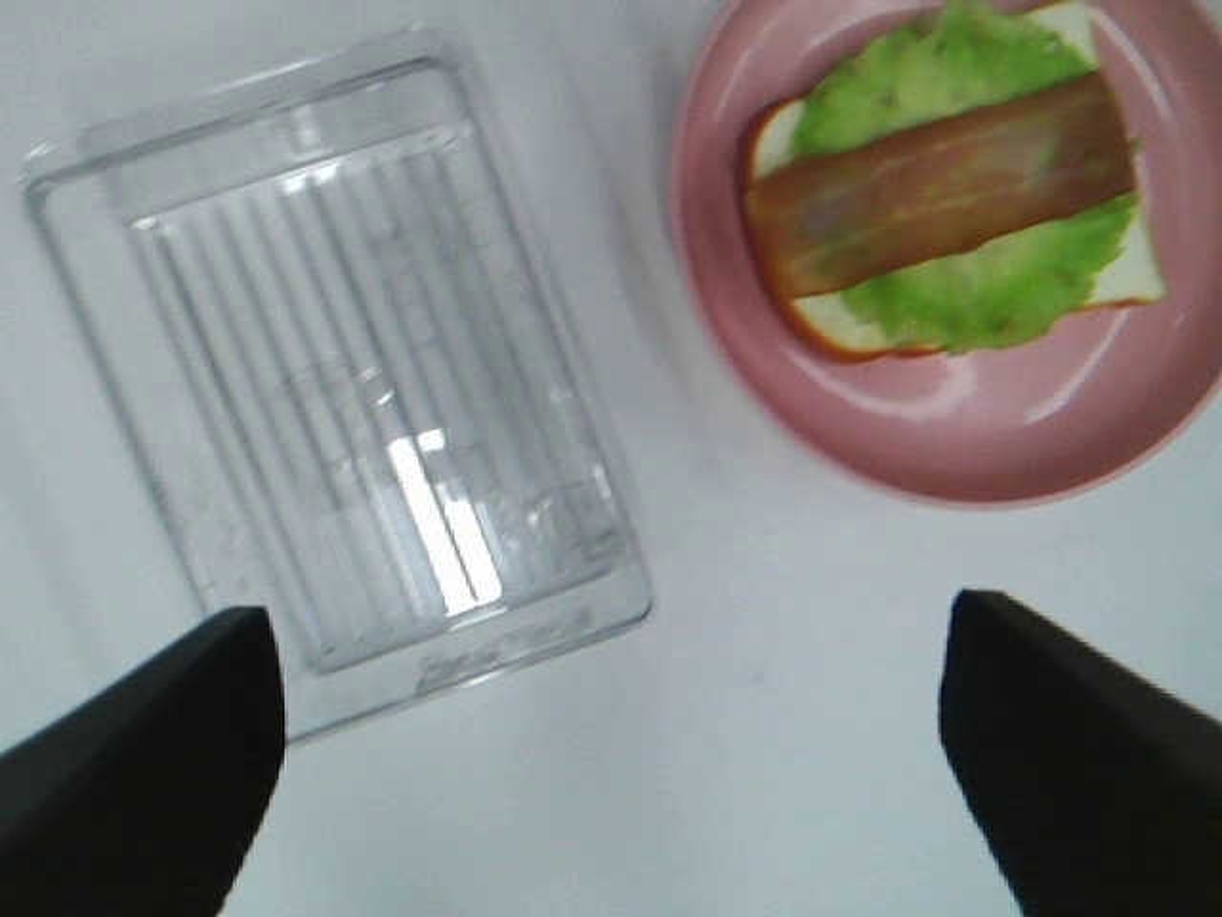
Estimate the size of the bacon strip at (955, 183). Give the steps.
Actual span ≈ 12.7 cm
Endpoints: (754, 243), (1126, 133)
Span in pixels = √((1126 − 754)² + (243 − 133)²) = 388 px
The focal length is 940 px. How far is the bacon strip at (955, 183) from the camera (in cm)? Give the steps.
Depth = focal length × actual span ÷ span in pixels = 940 × 12.7 ÷ 388 = 30.8 cm
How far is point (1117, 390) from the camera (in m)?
0.341
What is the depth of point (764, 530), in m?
0.346
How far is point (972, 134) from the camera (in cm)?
30.9
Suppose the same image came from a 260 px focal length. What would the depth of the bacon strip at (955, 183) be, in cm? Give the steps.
Depth = focal length × actual span ÷ span in pixels = 260 × 12.7 ÷ 388 = 8.5 cm
